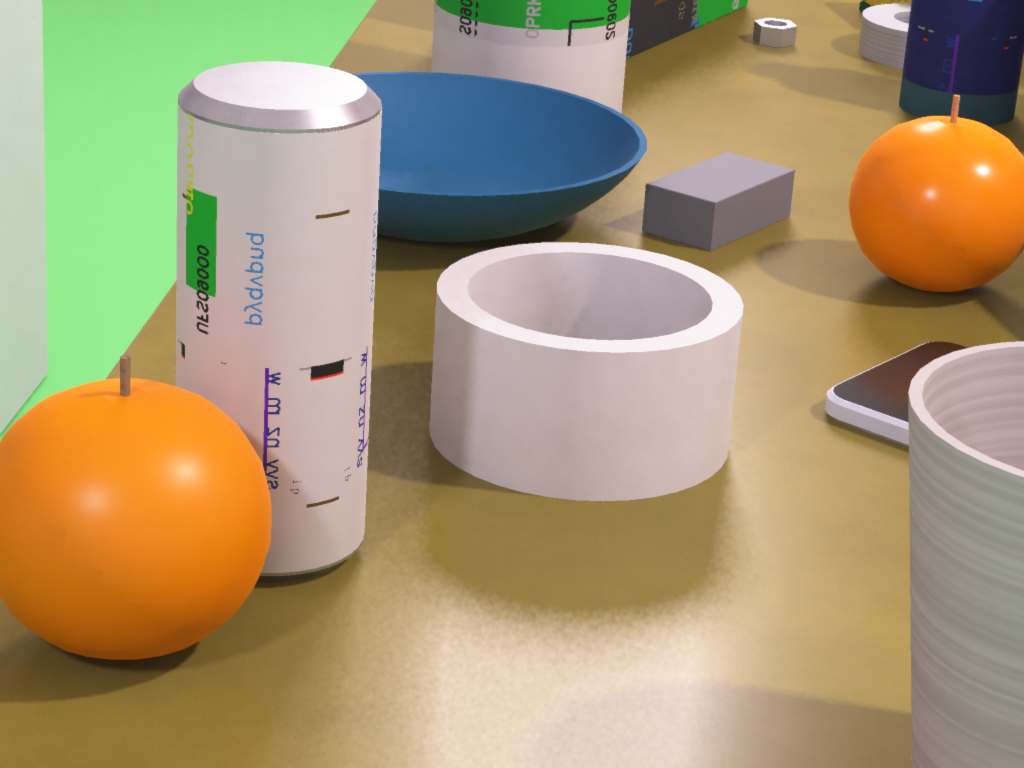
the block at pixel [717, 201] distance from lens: 92.2 centimetres.
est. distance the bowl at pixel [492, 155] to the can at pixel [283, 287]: 38.9 centimetres.
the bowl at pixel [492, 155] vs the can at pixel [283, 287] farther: The bowl.
